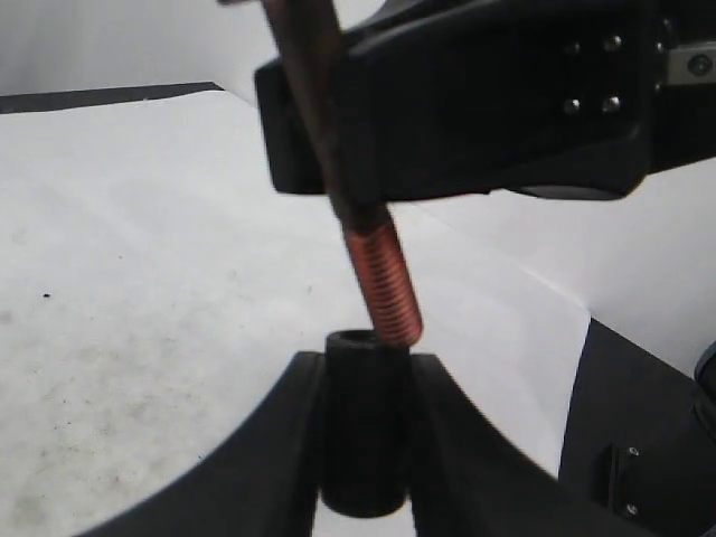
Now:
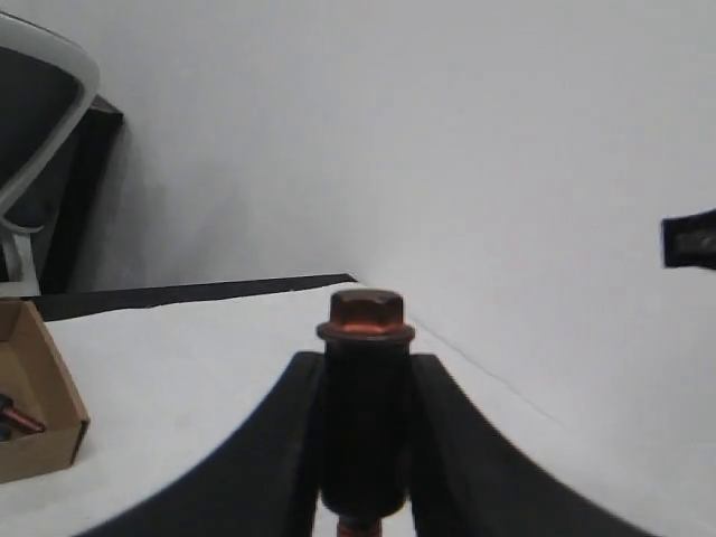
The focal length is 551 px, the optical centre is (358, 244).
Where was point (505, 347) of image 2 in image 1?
hidden
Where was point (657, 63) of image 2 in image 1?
out of view
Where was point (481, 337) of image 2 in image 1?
hidden
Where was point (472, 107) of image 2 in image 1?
out of view
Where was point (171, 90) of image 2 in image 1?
out of view
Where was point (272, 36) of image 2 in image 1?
out of view
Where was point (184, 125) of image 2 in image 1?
out of view
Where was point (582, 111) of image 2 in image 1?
out of view
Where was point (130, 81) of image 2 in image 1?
out of view
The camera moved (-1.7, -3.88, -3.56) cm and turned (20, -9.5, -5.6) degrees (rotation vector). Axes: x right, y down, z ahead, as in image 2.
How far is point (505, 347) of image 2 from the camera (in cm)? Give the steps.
Same point in image 1: hidden, so can't triangulate
Depth by eye ~ 73.8 cm
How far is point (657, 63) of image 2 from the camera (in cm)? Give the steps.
Same point in image 1: out of view, so can't triangulate
Depth by eye ~ 60.9 cm
